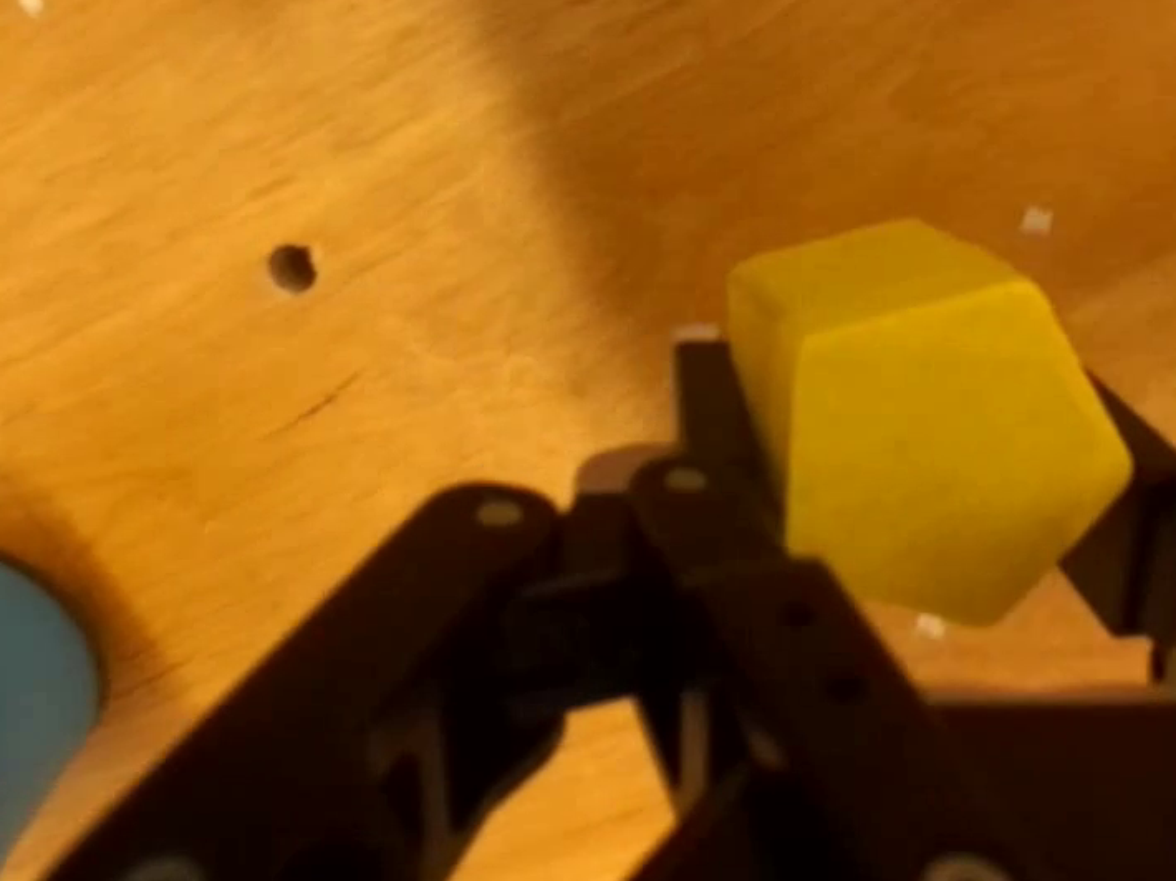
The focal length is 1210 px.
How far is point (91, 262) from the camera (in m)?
0.241
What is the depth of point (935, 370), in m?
0.128
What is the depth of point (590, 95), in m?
0.218
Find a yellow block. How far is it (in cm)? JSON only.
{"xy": [953, 464], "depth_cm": 13.1}
